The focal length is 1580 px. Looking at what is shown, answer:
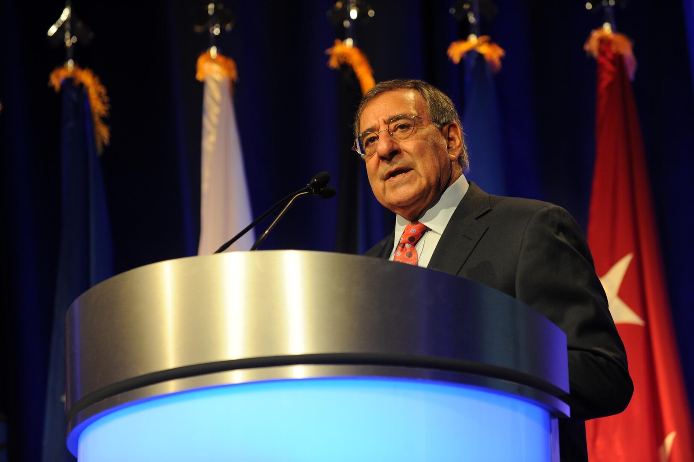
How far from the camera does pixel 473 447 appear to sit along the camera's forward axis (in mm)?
1907

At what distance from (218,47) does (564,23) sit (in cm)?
191

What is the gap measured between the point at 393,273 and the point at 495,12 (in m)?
5.62

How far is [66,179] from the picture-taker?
778cm

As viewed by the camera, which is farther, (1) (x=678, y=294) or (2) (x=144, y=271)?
(1) (x=678, y=294)

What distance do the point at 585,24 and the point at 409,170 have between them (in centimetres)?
369

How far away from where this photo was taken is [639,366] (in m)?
6.46

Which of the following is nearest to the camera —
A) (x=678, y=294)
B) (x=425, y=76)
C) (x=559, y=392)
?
(x=559, y=392)

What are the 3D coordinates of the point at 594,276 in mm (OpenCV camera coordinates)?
(495, 90, 3154)

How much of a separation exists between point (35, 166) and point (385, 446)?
6554mm

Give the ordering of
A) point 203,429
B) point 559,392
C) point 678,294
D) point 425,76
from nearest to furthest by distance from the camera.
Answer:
point 203,429, point 559,392, point 678,294, point 425,76

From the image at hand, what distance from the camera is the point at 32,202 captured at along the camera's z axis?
8031 mm

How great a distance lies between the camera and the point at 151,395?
186 centimetres

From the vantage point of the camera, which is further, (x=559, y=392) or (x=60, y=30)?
(x=60, y=30)

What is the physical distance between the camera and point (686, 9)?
6699mm

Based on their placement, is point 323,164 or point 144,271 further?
point 323,164

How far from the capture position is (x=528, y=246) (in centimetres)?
329

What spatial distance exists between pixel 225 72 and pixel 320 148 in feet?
2.24

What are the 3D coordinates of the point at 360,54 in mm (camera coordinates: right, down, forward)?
(64, -855, 7664)

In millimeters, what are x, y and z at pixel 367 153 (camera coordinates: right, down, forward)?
(58, -223, 4527)

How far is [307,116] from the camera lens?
8.39 meters

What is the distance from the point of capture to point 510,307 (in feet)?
6.68

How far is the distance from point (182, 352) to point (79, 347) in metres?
0.30
